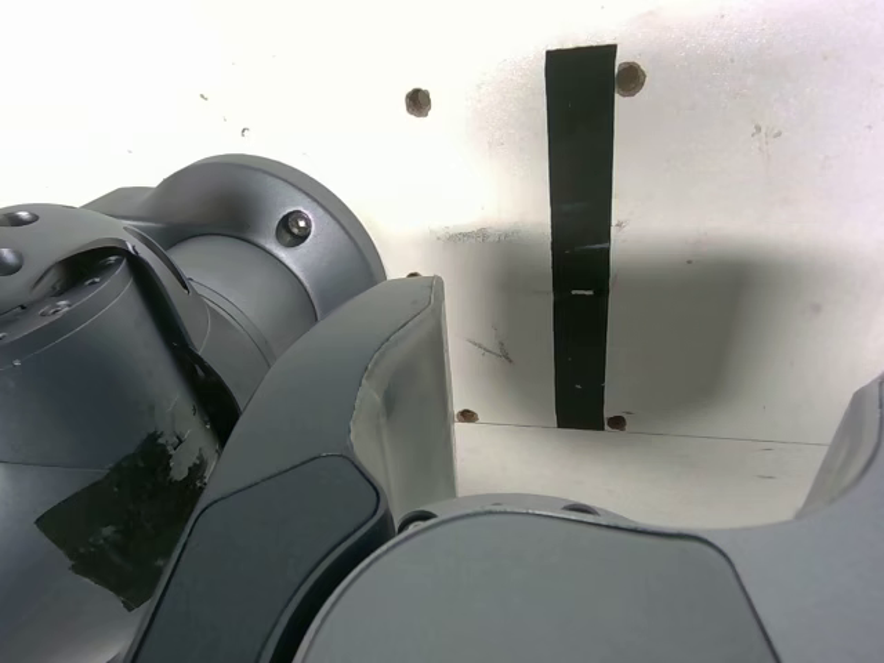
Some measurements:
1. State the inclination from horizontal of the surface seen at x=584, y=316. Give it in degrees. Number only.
0
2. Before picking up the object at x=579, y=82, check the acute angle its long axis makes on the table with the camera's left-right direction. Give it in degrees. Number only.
82
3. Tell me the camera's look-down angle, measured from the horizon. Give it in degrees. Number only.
53
